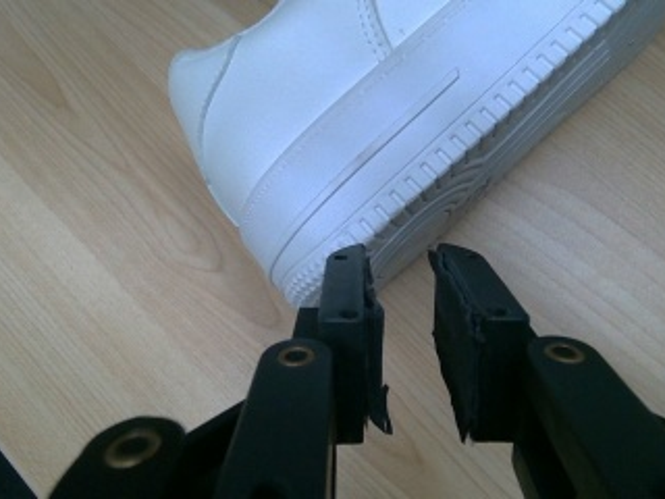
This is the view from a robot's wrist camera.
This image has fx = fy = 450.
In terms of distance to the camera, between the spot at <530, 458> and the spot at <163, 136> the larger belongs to the spot at <163, 136>.
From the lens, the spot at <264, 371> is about 6.6 centimetres away.
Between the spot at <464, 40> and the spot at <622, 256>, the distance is 12.3 centimetres.
